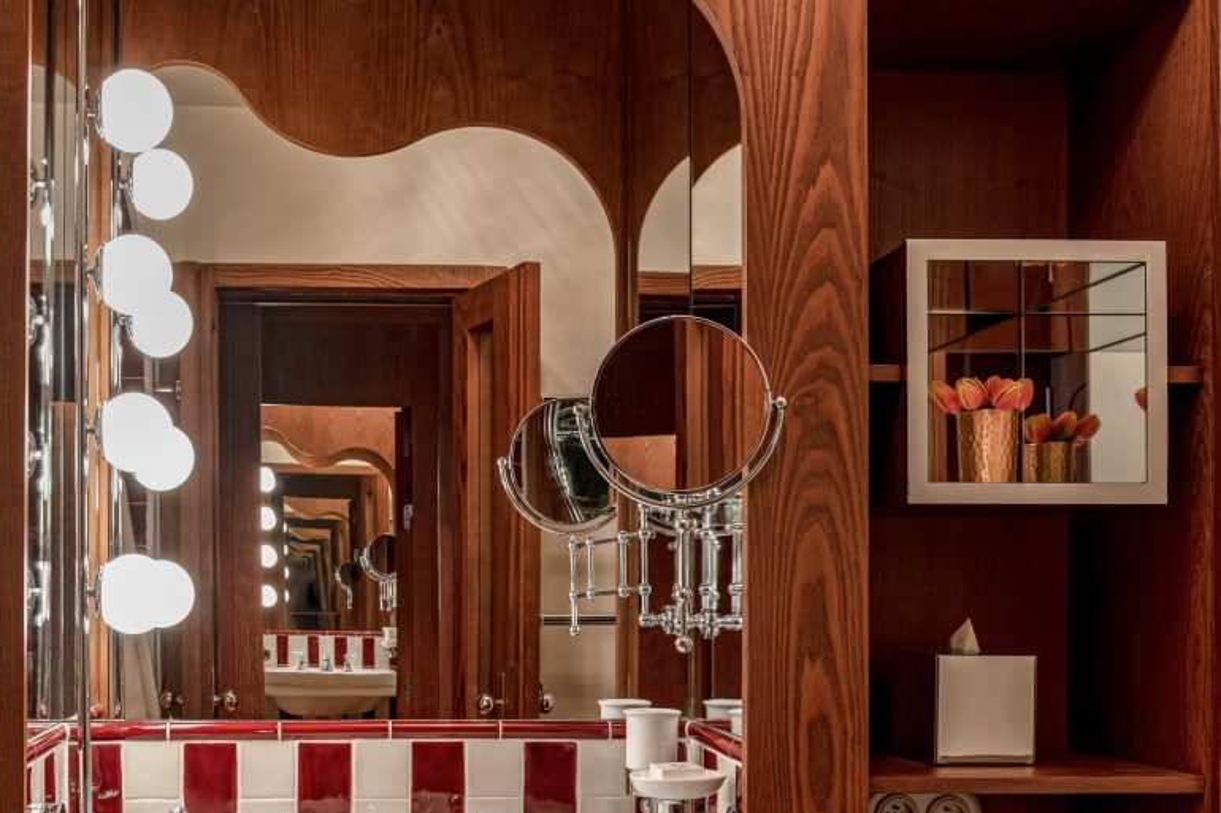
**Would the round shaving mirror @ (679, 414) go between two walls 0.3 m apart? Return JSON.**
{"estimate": true}

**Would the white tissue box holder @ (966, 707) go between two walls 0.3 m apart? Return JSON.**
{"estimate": true}

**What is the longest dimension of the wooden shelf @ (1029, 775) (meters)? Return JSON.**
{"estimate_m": 0.34}

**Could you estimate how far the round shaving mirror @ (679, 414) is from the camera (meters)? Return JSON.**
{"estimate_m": 1.89}

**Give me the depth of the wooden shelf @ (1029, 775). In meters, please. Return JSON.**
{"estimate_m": 1.79}

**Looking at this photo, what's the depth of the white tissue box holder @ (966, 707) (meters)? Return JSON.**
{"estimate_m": 1.84}

